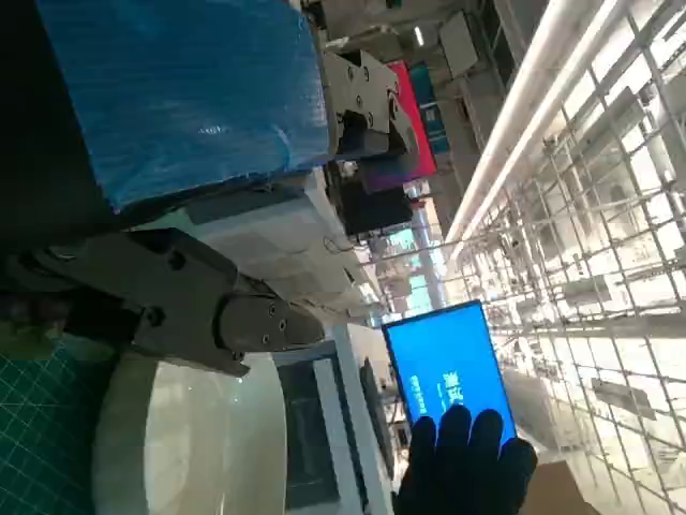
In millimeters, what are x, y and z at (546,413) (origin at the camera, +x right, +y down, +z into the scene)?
(2544, 1909, 5189)

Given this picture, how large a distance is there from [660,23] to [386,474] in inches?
122.94

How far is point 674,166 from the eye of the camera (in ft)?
9.285

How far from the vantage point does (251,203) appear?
1.911m

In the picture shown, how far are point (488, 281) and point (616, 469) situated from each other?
7.967 ft

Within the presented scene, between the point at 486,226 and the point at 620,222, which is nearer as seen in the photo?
the point at 620,222

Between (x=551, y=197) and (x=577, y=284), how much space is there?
95.0cm

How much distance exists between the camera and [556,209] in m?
4.421

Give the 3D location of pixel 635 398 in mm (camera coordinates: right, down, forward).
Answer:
(2666, 1258, 3779)

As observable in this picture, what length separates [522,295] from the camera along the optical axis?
5.307 metres

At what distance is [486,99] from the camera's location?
4991mm

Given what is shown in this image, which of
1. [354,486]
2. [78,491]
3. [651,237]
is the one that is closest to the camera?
[78,491]

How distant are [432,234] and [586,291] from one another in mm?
2036

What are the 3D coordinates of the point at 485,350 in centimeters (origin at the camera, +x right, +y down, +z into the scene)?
(47.5, 29.9, 138.8)

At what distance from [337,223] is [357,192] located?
1.006ft

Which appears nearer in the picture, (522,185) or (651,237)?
(651,237)

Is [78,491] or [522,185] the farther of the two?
[522,185]

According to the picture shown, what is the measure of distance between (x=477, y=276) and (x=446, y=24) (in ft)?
10.302

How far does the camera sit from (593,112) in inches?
138.80

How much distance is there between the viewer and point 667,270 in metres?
3.114

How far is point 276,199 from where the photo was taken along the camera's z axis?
1.879 meters

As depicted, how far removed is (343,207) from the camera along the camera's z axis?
2.399m

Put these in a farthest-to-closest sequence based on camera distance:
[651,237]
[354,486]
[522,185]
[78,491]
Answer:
1. [522,185]
2. [651,237]
3. [354,486]
4. [78,491]
